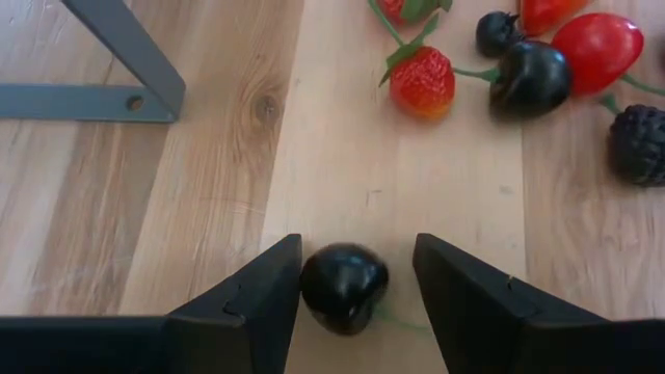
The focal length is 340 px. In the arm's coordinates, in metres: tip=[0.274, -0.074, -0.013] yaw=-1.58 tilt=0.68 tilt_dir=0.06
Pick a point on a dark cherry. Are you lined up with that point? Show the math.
Dark cherry: pixel (343, 288)
Going straight down, the gripper lands at: (365, 248)
Offset right in the image ≈ -0.007 m
Offset up in the image ≈ -0.013 m
Image right, in the arm's axes = (cos(yaw), sin(yaw)) = (cos(-1.58), sin(-1.58)) = (-0.009, -1.000)
Image up, in the arm's axes = (-sin(yaw), cos(yaw)) = (1.000, -0.009)
Move = offset right × image right + offset up × image up = -0.007 × (-0.009, -1.000) + (-0.013) × (1.000, -0.009) = (-0.013, 0.007) m
Target = tip + move = (0.274, -0.074) + (-0.013, 0.007) = (0.261, -0.067) m
Distance to move = √((-0.013)² + 0.007²) = 0.015 m
Lined up (within 0.02 m)? 0.015 < 0.02, so yes
